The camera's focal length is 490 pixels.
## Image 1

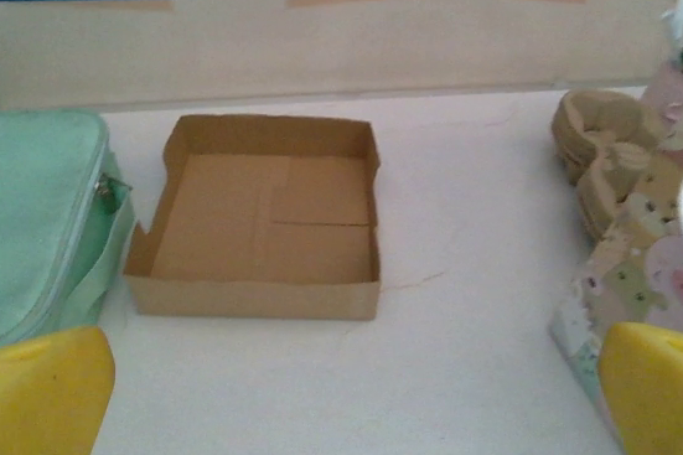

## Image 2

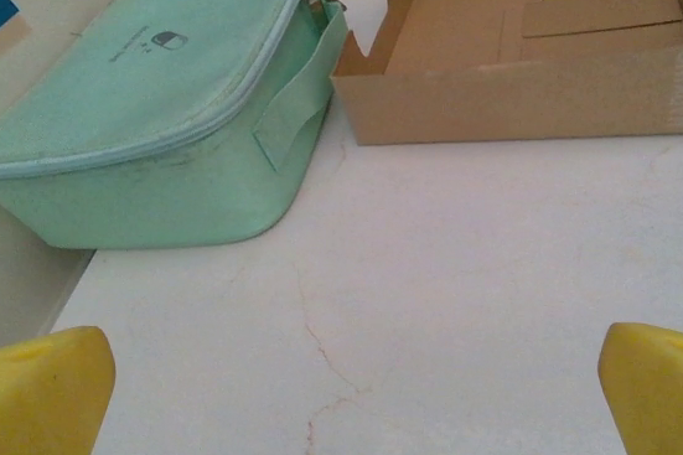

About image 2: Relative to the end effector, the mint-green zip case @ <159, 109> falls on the left.
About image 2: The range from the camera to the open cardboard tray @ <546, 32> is 35.2 cm.
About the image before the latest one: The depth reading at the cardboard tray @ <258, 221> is 49.3 cm.
